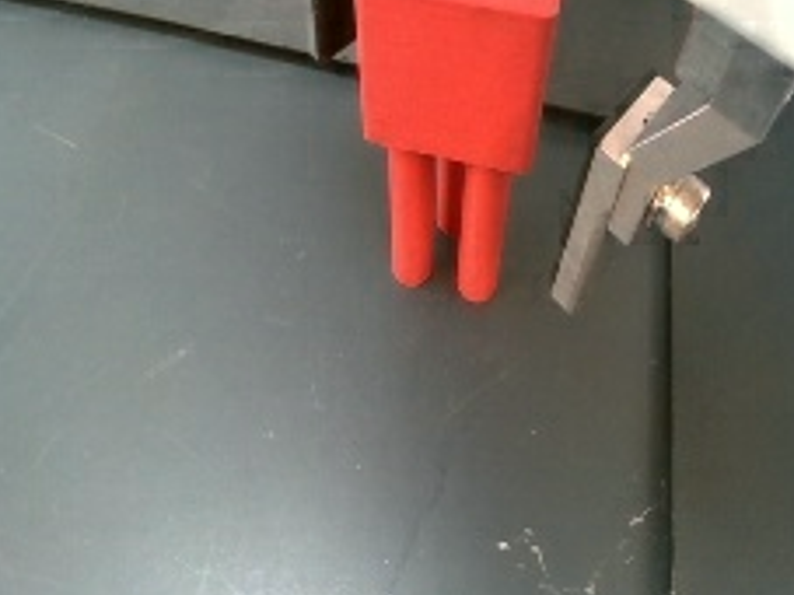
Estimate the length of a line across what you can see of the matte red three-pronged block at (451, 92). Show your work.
Actual span ≈ 5.1 cm
Edges: (362, 92), (543, 92)
Span in the image = 543 - 362 = 181 px
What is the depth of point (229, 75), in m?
0.28
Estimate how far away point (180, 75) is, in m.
0.28
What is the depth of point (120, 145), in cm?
25.7
